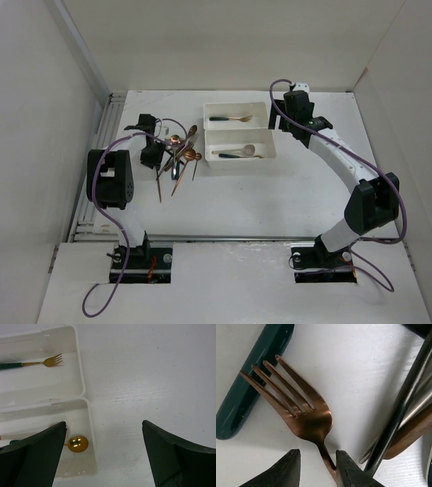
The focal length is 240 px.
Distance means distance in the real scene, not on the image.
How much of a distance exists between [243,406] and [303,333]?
0.160 feet

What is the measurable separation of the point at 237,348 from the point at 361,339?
0.060 m

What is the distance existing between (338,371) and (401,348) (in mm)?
32

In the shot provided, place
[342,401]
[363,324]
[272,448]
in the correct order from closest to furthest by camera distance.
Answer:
[363,324] < [342,401] < [272,448]

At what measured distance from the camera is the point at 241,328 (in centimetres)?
11.5

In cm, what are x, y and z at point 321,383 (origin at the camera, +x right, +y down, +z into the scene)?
(-0.1, -1.1, 12.8)

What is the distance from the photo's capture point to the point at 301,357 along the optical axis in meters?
0.121

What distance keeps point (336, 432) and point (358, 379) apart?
0.036 metres

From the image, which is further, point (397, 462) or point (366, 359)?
point (397, 462)

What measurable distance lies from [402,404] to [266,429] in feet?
0.259

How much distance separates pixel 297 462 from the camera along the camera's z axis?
143 millimetres

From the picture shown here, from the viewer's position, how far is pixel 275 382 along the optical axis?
0.126 m

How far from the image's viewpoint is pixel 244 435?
148 mm

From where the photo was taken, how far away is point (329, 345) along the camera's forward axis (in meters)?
0.117

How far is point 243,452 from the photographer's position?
0.156 m

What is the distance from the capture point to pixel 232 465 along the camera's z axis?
0.534 ft

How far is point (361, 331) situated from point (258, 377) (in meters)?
0.054

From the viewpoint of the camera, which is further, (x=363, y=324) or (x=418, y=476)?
(x=418, y=476)

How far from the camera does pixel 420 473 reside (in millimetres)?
161

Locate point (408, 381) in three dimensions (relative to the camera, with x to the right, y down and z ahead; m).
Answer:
(0.041, -0.012, 0.118)

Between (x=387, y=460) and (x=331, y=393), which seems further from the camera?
(x=387, y=460)

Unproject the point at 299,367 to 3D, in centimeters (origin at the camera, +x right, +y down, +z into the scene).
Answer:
(-1.3, -1.9, 12.4)

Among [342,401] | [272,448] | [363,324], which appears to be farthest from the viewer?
[272,448]
